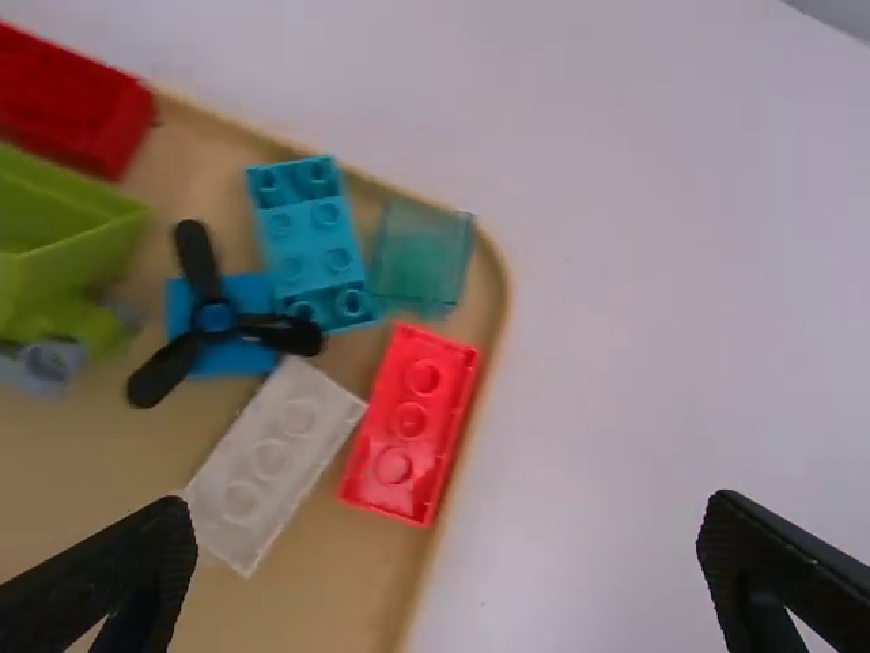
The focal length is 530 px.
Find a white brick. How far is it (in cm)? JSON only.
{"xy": [275, 464], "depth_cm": 17.3}
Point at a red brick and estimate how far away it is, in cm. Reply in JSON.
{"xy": [411, 421], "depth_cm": 18.6}
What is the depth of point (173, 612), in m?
0.088
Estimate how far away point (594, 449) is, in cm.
21.2
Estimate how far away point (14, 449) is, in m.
0.169
